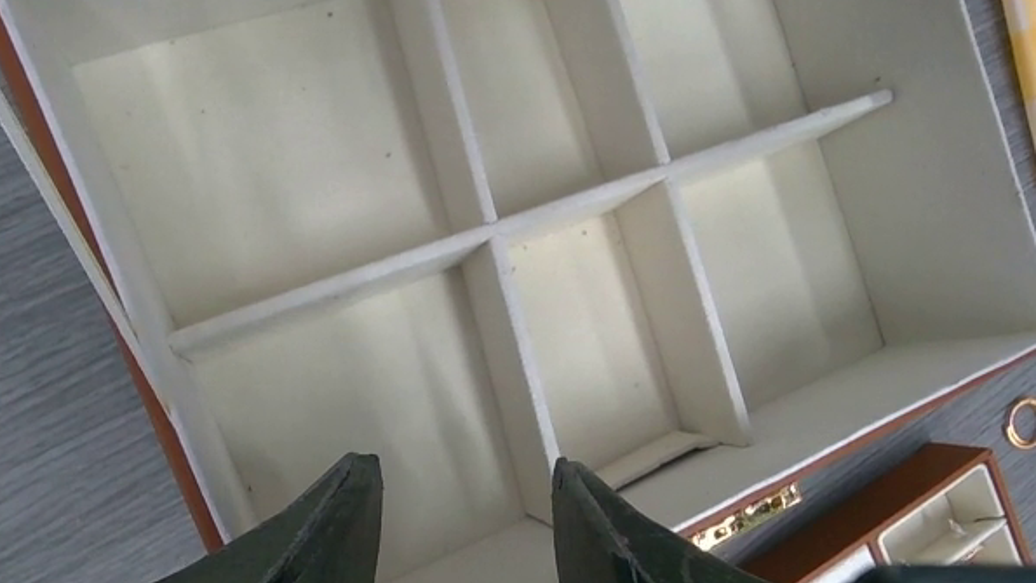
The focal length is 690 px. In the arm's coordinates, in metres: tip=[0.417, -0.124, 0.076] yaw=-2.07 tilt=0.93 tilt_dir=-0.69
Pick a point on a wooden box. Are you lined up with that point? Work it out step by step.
Wooden box: at (666, 227)
Going straight down, the gripper lands at: (419, 454)
Gap right in the picture ≈ 0.065 m
Gap up in the picture ≈ 0.065 m
Picture right, in the arm's axes = (cos(yaw), sin(yaw)) = (cos(-2.07), sin(-2.07)) = (-0.479, -0.878)
Picture up, in the arm's axes = (-sin(yaw), cos(yaw)) = (0.878, -0.479)
Move = gap right × picture right + gap up × picture up = 0.065 × (-0.479, -0.878) + 0.065 × (0.878, -0.479) = (0.026, -0.088) m
Goal = tip + move = (0.417, -0.124) + (0.026, -0.088) = (0.443, -0.212) m
Distance to move = √(0.026² + (-0.088)²) = 0.092 m
Lined up (within 0.02 m)? 0.092 ≥ 0.02, so no
